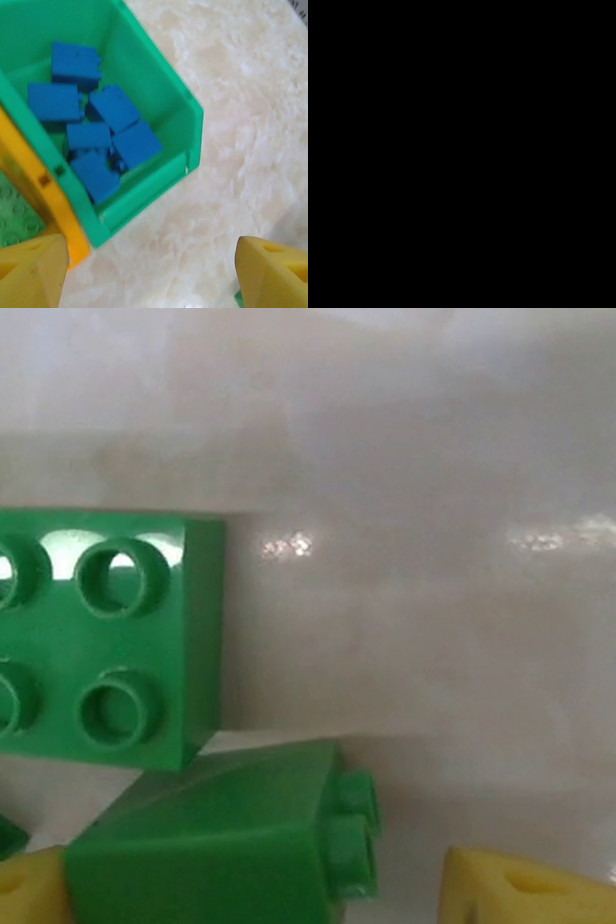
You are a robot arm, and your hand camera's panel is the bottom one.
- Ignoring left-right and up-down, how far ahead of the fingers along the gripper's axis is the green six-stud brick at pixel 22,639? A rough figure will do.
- 12 millimeters.
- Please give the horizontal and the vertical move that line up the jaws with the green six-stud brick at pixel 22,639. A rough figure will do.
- Left: 31 millimeters; up: 30 millimeters.
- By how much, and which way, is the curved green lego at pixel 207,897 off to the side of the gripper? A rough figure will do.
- Left: 7 millimeters.
